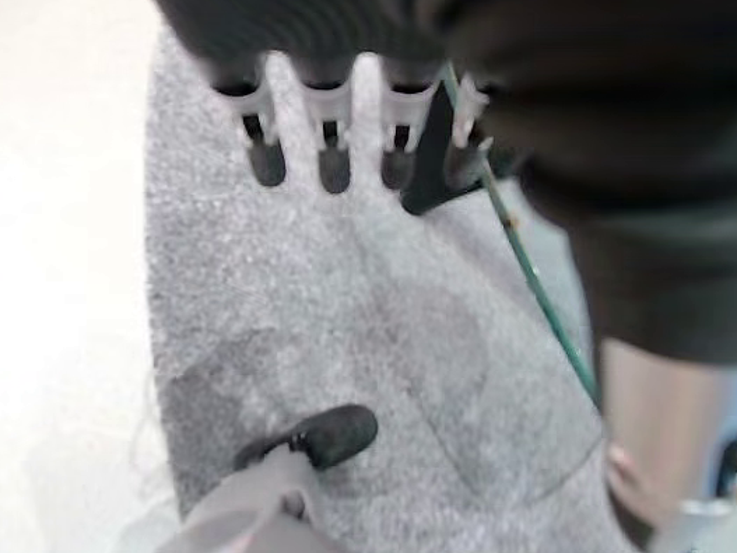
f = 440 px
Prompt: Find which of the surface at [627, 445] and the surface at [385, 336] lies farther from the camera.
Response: The surface at [385, 336].

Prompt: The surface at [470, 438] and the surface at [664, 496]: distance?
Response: Approx. 650 mm.

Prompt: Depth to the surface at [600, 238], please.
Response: Approx. 47 mm.

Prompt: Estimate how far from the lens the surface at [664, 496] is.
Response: Approx. 51 mm.

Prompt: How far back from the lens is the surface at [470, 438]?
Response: Approx. 651 mm.

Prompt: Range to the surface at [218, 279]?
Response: Approx. 630 mm.

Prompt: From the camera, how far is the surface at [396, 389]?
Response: Approx. 643 mm.

